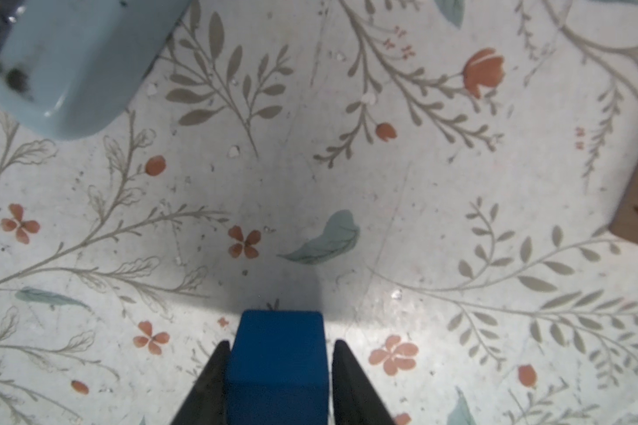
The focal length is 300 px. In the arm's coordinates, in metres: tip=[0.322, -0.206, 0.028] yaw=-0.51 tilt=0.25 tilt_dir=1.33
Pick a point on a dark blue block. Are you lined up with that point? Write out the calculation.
Dark blue block: pixel (276, 364)
Going straight down, the gripper lands at: (277, 360)
Gap right in the image ≈ 0.000 m
Gap up in the image ≈ 0.008 m
Image right, in the arm's axes = (cos(yaw), sin(yaw)) = (cos(-0.51), sin(-0.51)) = (0.873, -0.488)
Image up, in the arm's axes = (-sin(yaw), cos(yaw)) = (0.488, 0.873)
Move = gap right × image right + gap up × image up = 0.000 × (0.873, -0.488) + 0.008 × (0.488, 0.873) = (0.004, 0.007) m
Target = tip + move = (0.322, -0.206) + (0.004, 0.007) = (0.326, -0.199) m
Length of the move = √(0.004² + 0.007²) = 0.008 m
Lined up (within 0.02 m)? 0.008 < 0.02, so yes
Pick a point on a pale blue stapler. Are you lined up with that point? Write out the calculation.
Pale blue stapler: pixel (78, 28)
Going straight down, the gripper lands at: (277, 360)
Gap right in the image ≈ -0.042 m
Gap up in the image ≈ 0.089 m
Image right, in the arm's axes = (cos(yaw), sin(yaw)) = (cos(-0.51), sin(-0.51)) = (0.873, -0.488)
Image up, in the arm's axes = (-sin(yaw), cos(yaw)) = (0.488, 0.873)
Move = gap right × image right + gap up × image up = -0.042 × (0.873, -0.488) + 0.089 × (0.488, 0.873) = (0.007, 0.098) m
Target = tip + move = (0.322, -0.206) + (0.007, 0.098) = (0.329, -0.108) m
Length of the move = √(0.007² + 0.098²) = 0.098 m
Lined up (within 0.02 m)? 0.098 ≥ 0.02, so no
